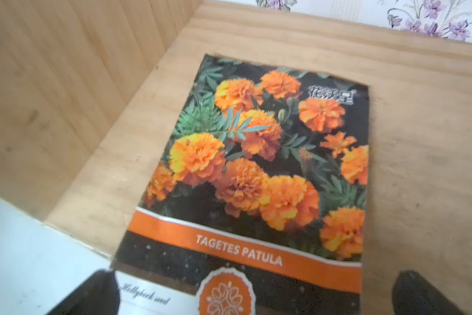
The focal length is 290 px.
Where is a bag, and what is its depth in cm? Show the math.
Pixel: (237, 264)
Edges: (133, 217), (362, 226)
Size in the image = √((362 - 133)² + (226 - 217)²) = 229 px
Physical size ≈ 11.1 cm
Distance from the camera = focal length × physical size / size in the image = 290 × 11.1 / 229 = 14.1 cm
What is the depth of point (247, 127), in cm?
17.2
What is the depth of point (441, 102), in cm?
17.5
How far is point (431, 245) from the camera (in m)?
0.13
